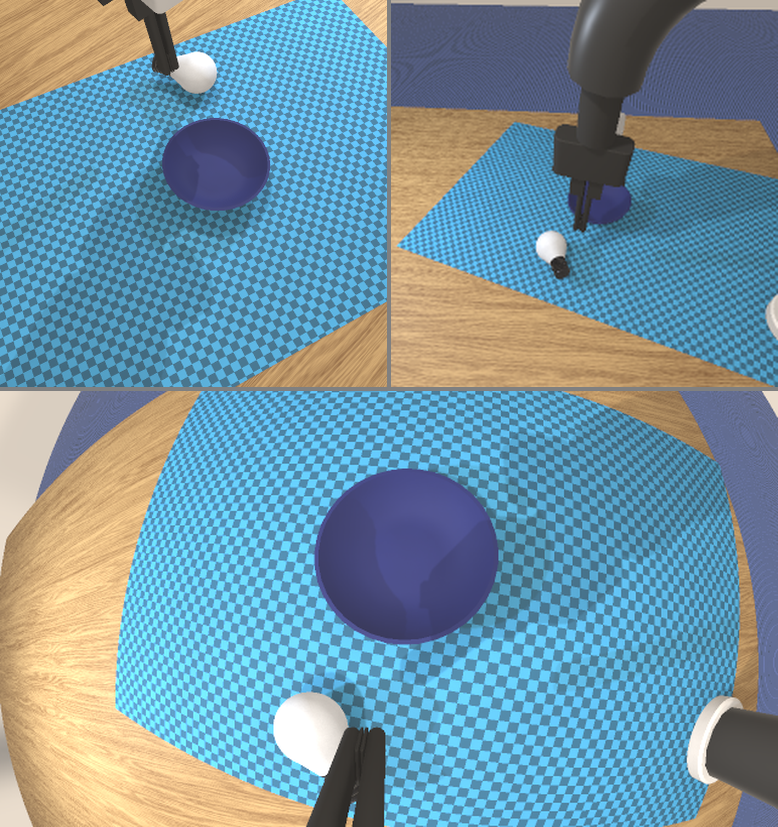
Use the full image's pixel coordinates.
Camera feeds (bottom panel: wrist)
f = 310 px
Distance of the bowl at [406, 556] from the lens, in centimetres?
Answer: 21.8 centimetres
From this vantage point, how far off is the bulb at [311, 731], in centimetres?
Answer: 16.9 centimetres
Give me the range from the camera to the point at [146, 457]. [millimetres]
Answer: 282 millimetres
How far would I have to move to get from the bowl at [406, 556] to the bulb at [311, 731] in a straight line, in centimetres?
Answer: 13.5 centimetres
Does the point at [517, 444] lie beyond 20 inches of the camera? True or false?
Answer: false
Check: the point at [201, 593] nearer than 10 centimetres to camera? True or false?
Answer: false
